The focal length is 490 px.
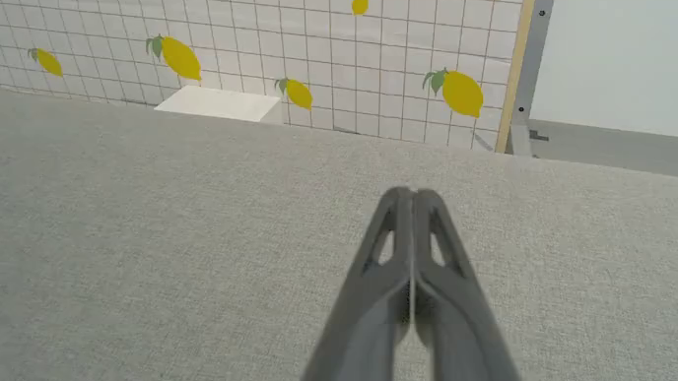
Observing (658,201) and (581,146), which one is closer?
(658,201)

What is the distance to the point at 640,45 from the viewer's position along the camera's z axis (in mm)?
922

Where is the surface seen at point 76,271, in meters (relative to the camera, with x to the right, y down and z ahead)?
(-0.159, 0.049, 0.319)

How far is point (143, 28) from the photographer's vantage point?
102.2 centimetres

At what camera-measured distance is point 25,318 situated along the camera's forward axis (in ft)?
0.956

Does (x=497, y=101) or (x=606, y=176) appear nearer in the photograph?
(x=606, y=176)

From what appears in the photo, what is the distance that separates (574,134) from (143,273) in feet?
3.370

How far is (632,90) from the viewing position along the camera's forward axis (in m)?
0.979

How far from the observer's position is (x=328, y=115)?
3.335 ft

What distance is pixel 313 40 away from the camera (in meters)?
0.929

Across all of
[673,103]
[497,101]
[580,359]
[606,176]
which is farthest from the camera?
[673,103]

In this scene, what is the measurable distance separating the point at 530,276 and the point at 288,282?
154 mm

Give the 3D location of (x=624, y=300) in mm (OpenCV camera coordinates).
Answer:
(177, 69, 290)

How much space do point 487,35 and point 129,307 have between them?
0.735 m

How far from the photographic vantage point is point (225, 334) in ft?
0.915

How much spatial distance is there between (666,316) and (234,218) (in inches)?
11.39

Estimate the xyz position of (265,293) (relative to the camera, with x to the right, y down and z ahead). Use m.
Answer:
(-0.042, 0.061, 0.300)

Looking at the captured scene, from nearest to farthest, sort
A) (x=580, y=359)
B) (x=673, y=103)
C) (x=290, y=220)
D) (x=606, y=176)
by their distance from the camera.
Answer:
(x=580, y=359), (x=290, y=220), (x=606, y=176), (x=673, y=103)

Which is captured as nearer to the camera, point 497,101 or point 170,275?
point 170,275

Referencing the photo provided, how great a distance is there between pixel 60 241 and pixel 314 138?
0.217m

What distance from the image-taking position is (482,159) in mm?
433

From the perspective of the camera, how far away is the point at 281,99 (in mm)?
1027

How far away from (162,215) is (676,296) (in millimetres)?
350
